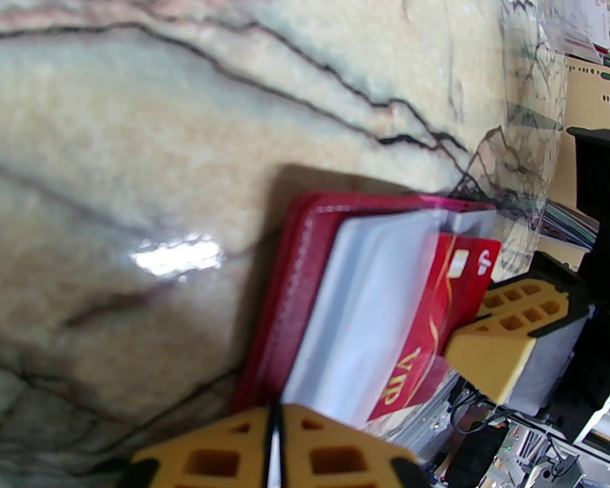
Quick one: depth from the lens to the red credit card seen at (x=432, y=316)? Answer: The camera is 5.2 inches from the red credit card seen at (x=432, y=316).
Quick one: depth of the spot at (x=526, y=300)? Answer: The camera is 6.0 inches from the spot at (x=526, y=300).
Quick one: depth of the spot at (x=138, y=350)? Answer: The camera is 2.3 inches from the spot at (x=138, y=350).
